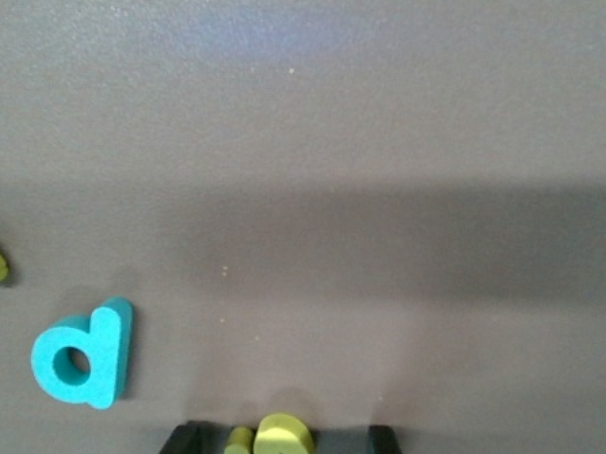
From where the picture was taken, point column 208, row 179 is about 0.137 meters away.
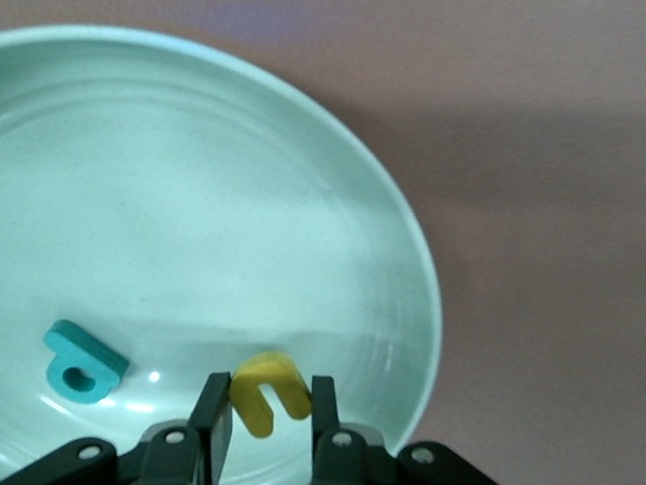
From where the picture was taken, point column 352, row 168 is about 0.140 meters away.
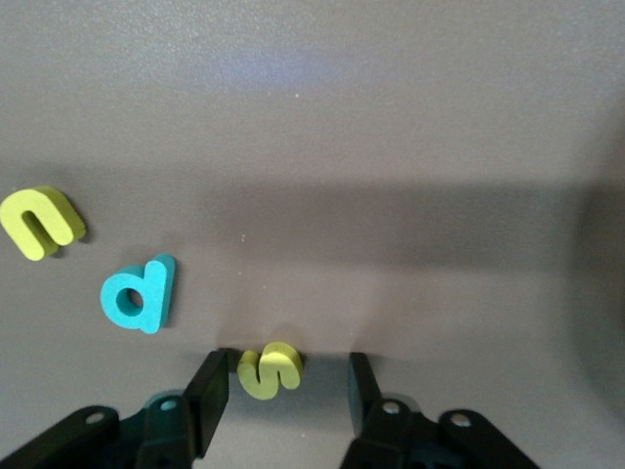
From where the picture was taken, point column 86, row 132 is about 0.134 meters away.
